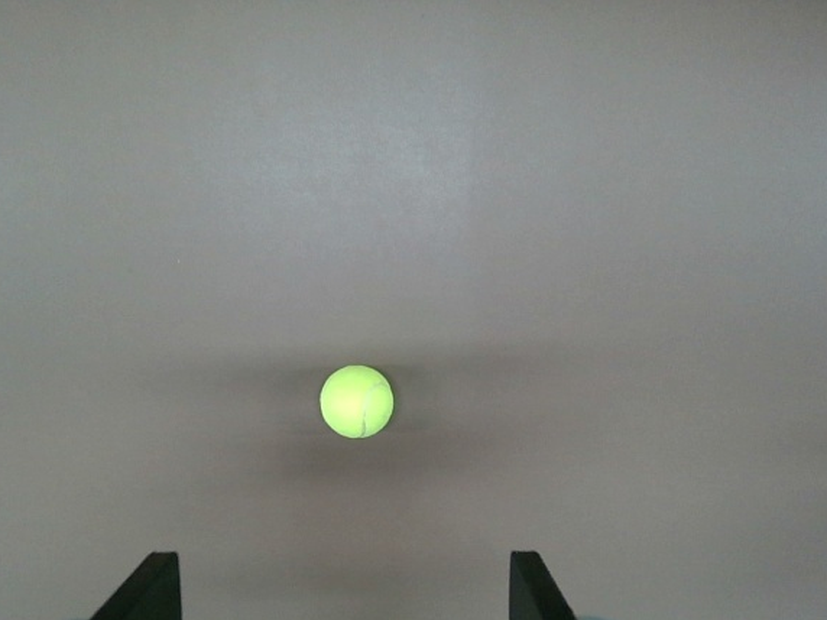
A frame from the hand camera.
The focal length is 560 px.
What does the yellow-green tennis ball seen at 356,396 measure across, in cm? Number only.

6

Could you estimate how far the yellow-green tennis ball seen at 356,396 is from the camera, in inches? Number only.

18

